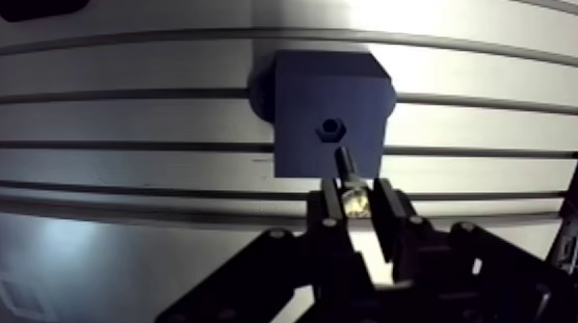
1. Find the distance between the worktop at (107,70) and the camera.
~0.309 meters
2. Find the distance between the bolt at (345,167) and the camera.
~0.192 meters
3. Find the distance between pixel (102,275) and the camera.
~0.412 meters
4. Find the distance between the block at (330,112) and the camera.
~0.254 meters
5. Find the distance between pixel (496,180) and the camera.
~0.362 meters
6. Find the distance between pixel (248,181) and the camera.
~0.362 meters
7. Give me the depth of pixel (378,5).
~0.286 meters
